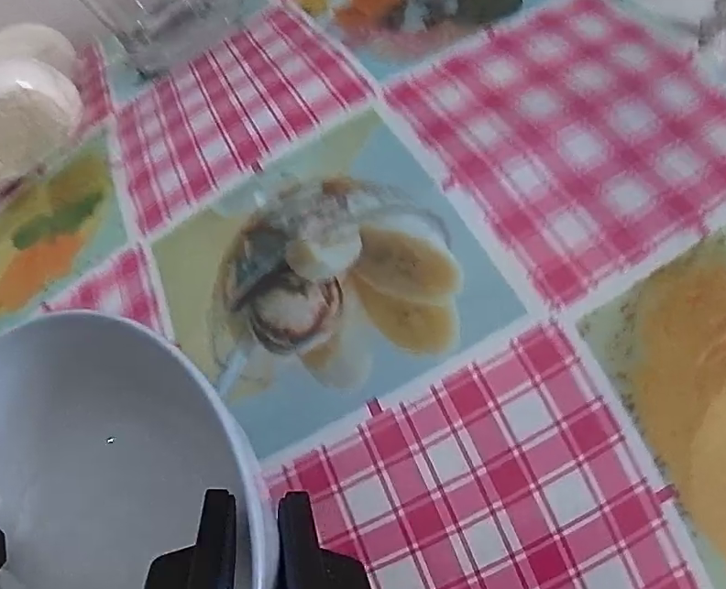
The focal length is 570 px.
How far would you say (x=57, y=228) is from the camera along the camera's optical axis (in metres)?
0.267

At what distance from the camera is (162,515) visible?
0.121 metres

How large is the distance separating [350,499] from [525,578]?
57 millimetres

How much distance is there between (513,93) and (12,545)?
0.775ft

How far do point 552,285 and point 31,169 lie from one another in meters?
0.305

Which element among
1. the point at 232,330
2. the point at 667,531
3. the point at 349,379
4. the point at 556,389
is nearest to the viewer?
the point at 667,531

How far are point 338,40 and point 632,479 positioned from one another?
229mm

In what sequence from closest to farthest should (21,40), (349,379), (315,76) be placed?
(349,379) → (315,76) → (21,40)

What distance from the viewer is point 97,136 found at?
0.980 ft

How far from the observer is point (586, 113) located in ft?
0.644

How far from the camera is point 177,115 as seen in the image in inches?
10.79

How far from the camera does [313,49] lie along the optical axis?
0.265 metres

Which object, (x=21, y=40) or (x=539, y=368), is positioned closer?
(x=539, y=368)

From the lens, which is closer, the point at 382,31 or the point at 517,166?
the point at 517,166

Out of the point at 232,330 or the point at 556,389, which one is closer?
the point at 556,389

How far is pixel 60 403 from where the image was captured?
0.431ft

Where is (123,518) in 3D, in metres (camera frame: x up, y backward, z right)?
(-0.056, -0.124, -0.059)

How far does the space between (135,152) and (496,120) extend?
18.1cm

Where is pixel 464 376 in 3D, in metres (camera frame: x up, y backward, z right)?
(-0.024, -0.166, 0.031)

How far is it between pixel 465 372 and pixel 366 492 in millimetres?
46

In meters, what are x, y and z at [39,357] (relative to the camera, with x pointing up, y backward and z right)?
(-0.015, -0.127, -0.083)

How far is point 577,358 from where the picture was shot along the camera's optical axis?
0.157 meters

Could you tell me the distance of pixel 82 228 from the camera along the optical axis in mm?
258
